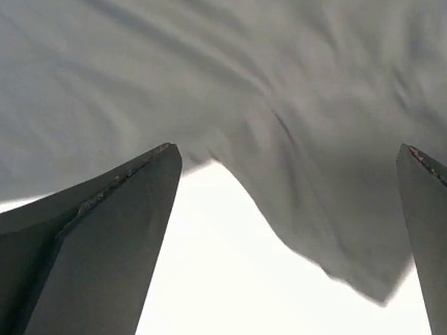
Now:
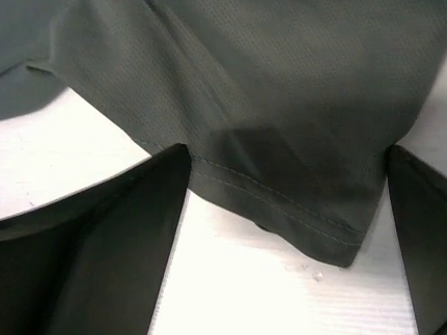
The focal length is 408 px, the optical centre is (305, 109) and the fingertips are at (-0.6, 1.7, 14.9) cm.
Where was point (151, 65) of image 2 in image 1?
[282, 170]
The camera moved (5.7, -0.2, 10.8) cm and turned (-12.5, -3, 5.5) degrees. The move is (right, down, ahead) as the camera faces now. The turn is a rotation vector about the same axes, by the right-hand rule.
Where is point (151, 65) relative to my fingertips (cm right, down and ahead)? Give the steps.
Match in image 1: (282, 170)
Lens distortion: small
Corrected for the turn = (282, 170) rotated by (12.5, 3, -5.5) degrees = (305, 81)
Disparity in x = 305 - 151 = 154 px
Pixels from centre = 305 - 305 = 0 px
Depth = (focal length × move right - pixels from centre × move ahead) / disparity = (408 × 5.7 - 0 × 10.8) / 154 = (2325.6 - 0) / 154 = 2325.6 / 154 = 15.1 cm
Right of the camera = (x - centre x) × depth / focal length = (151 - 305) × 15.1 / 408 = -5.7 cm
Down from the camera = (y - centre y) × depth / focal length = (65 - 109) × 15.1 / 408 = -1.6 cm
Offset = (right, down, depth) - fingertips = (-5.7, -1.6, 15.1) - (-0.6, 1.7, 14.9) = (-5.1, -3.3, 0.2) cm
If I closed now, would that point be between the fingertips? no
